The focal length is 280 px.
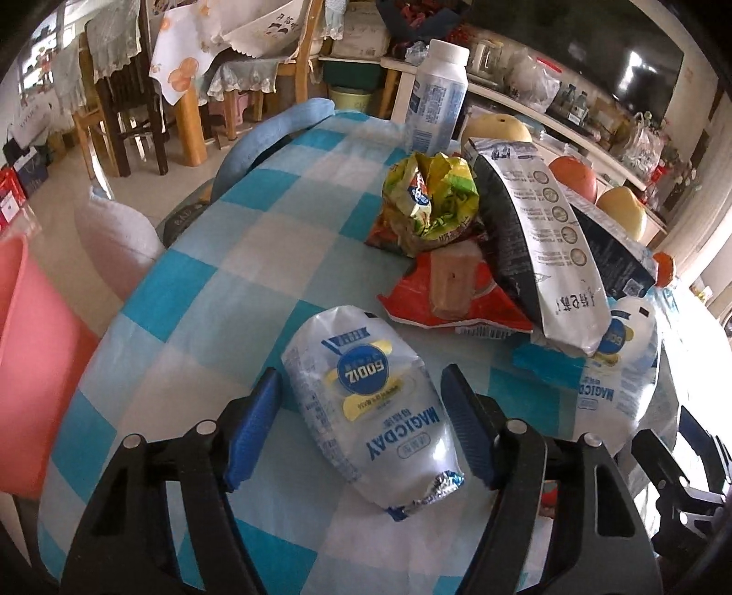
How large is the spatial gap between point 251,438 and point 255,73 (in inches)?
52.63

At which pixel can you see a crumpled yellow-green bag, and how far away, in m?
(430, 201), 0.129 m

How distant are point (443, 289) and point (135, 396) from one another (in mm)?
169

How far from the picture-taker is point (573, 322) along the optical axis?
108mm

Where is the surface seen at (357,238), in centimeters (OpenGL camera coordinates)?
(-0.2, 4.0, -18.3)

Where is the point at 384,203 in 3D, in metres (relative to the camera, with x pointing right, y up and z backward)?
(0.014, 0.058, -0.163)

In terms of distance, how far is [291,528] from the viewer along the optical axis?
84 millimetres

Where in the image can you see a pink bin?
[32,330]

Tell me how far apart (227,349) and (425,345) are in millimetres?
102

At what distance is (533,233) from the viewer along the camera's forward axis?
124mm

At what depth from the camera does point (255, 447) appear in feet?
0.256

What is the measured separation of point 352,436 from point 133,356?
12.4 centimetres

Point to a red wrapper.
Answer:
[452, 298]

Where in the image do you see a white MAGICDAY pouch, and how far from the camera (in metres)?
(370, 403), 0.106 metres

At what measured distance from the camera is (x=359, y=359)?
11.6 centimetres

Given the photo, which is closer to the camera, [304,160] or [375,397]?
[375,397]

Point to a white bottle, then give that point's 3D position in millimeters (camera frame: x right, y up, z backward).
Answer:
(438, 100), at (74, 191, -214)

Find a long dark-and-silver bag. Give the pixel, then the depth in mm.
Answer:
[540, 242], 124 mm

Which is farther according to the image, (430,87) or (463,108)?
(463,108)

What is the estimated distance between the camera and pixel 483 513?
0.308ft

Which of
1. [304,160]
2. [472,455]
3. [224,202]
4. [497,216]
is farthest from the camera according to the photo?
[304,160]

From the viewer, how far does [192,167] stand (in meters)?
0.999

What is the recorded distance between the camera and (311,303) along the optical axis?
149mm
